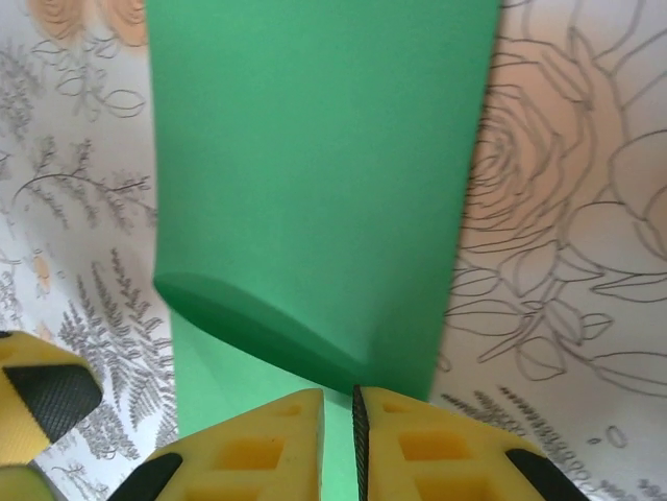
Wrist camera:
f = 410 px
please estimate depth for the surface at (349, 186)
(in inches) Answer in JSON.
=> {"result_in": 3.6}
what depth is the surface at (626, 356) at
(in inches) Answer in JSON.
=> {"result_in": 2.8}
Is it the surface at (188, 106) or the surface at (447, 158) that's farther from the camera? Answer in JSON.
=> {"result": "surface at (188, 106)"}
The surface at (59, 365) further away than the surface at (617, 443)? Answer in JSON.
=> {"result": true}
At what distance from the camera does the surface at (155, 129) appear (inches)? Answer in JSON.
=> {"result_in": 4.8}
